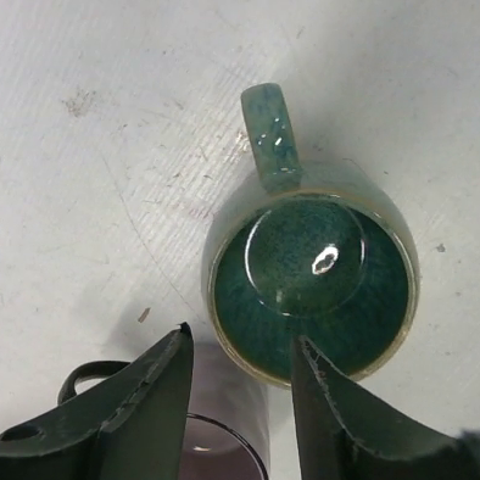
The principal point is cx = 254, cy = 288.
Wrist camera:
(1) What is the vector from the point where the gripper's fingertips close together to the green mug? Camera axes: x right, y down, z forward. Unit: centimeters.
Solution: (4.0, -2.3, 13.2)
